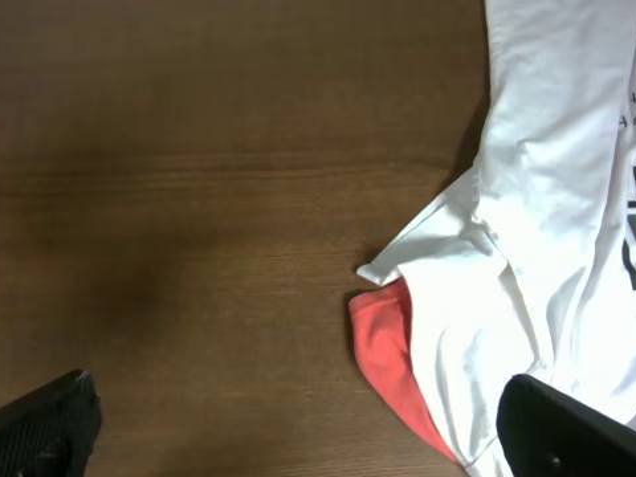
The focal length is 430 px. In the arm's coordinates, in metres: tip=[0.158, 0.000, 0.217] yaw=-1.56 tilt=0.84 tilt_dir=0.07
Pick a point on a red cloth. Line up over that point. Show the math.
Red cloth: pixel (394, 351)
Going straight down, the gripper lands at: (317, 414)
Gap right in the picture ≈ 0.055 m
Gap up in the picture ≈ 0.042 m
Picture right, in the arm's axes = (cos(yaw), sin(yaw)) = (cos(-1.56), sin(-1.56)) = (0.011, -1.000)
Picture up, in the arm's axes = (-sin(yaw), cos(yaw)) = (1.000, 0.011)
Move = gap right × picture right + gap up × picture up = 0.055 × (0.011, -1.000) + 0.042 × (1.000, 0.011) = (0.043, -0.055) m
Target = tip + move = (0.158, 0.000) + (0.043, -0.055) = (0.201, -0.055) m
Distance to move = √(0.043² + (-0.055)²) = 0.070 m
Lined up before the move (within 0.02 m)? 0.070 ≥ 0.02, so no
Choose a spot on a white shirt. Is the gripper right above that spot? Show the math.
White shirt: pixel (579, 199)
Going straight down, the gripper lands at: (317, 414)
Gap right in the picture ≈ 0.209 m
Gap up in the picture ≈ 0.158 m
Picture right, in the arm's axes = (cos(yaw), sin(yaw)) = (cos(-1.56), sin(-1.56)) = (0.011, -1.000)
Picture up, in the arm's axes = (-sin(yaw), cos(yaw)) = (1.000, 0.011)
Move = gap right × picture right + gap up × picture up = 0.209 × (0.011, -1.000) + 0.158 × (1.000, 0.011) = (0.160, -0.207) m
Target = tip + move = (0.158, 0.000) + (0.160, -0.207) = (0.318, -0.207) m
Distance to move = √(0.160² + (-0.207)²) = 0.262 m
Lined up (within 0.02 m)? 0.262 ≥ 0.02, so no
